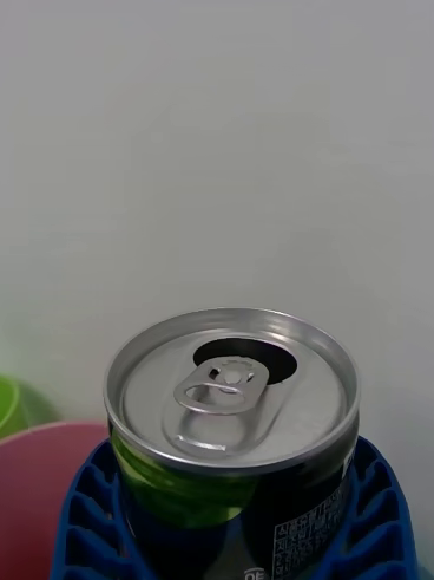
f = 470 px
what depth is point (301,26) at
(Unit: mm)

178 mm.

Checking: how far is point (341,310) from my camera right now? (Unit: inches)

8.3 in.

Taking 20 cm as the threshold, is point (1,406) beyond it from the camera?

Yes.

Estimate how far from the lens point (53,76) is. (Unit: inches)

10.4 in.

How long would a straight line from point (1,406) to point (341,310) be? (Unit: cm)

35.4 cm.

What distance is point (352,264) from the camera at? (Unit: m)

0.201 m.

